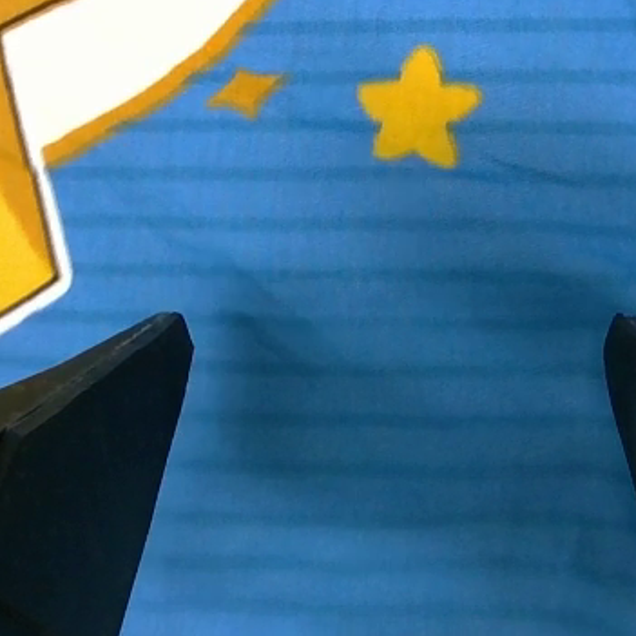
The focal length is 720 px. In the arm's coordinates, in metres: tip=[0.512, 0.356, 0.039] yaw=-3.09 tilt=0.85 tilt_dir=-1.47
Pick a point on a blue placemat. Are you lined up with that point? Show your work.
Blue placemat: at (435, 339)
Where the gripper would land if lowered vertically: (400, 312)
Offset right in the picture ~ 0.009 m
Offset up in the picture ~ -0.006 m
Picture right, in the arm's axes = (cos(yaw), sin(yaw)) = (cos(-3.09), sin(-3.09)) = (-0.999, -0.052)
Picture up, in the arm's axes = (-sin(yaw), cos(yaw)) = (0.052, -0.999)
Move = offset right * picture right + offset up * picture up = 0.009 * (-0.999, -0.052) + (-0.006) * (0.052, -0.999) = (-0.009, 0.006) m
Target = tip + move = (0.512, 0.356) + (-0.009, 0.006) = (0.503, 0.362) m
Length of the move = sqrt((-0.009)**2 + 0.006**2) = 0.011 m
Lined up (within 0.02 m)? 0.011 < 0.02, so yes
